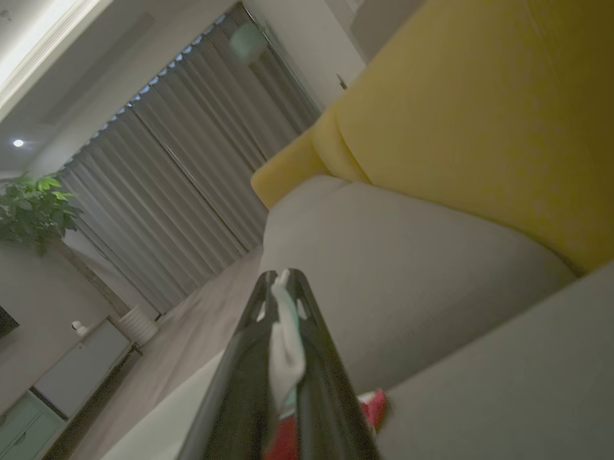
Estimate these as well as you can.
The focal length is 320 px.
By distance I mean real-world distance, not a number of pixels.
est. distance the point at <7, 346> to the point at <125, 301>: 1.2 metres
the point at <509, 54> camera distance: 0.4 metres
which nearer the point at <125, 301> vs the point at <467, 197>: the point at <467, 197>
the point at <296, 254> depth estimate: 1.0 metres
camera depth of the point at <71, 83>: 2.8 metres
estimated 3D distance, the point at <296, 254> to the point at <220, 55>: 3.0 metres
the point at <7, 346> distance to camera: 2.0 metres
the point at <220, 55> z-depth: 3.2 metres
